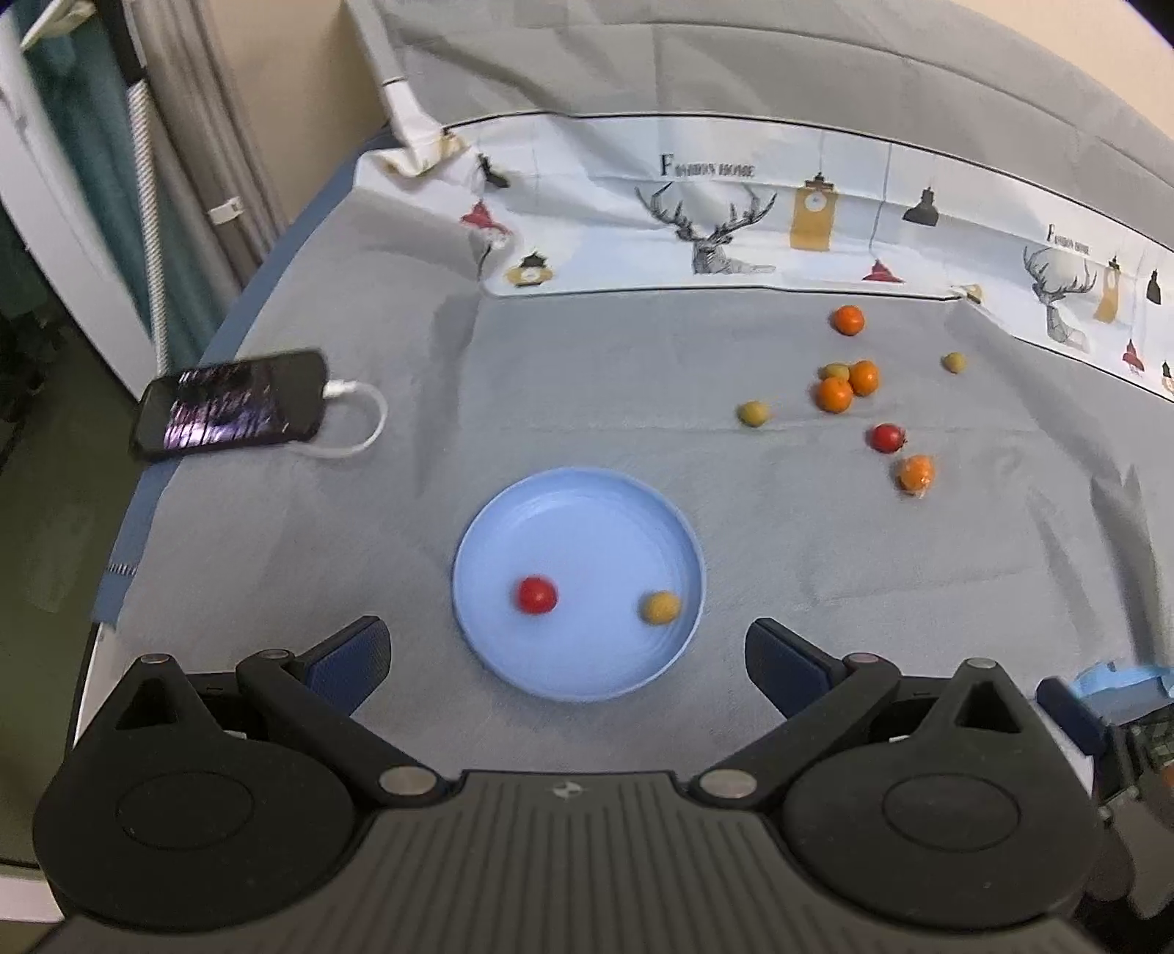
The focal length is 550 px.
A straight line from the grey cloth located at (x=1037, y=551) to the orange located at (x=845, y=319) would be 36 cm long.
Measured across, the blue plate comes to 20 cm.
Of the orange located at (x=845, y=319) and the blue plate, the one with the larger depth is the orange.
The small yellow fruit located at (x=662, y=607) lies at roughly 42 cm from the camera.
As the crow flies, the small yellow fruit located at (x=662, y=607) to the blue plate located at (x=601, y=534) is 8 cm.
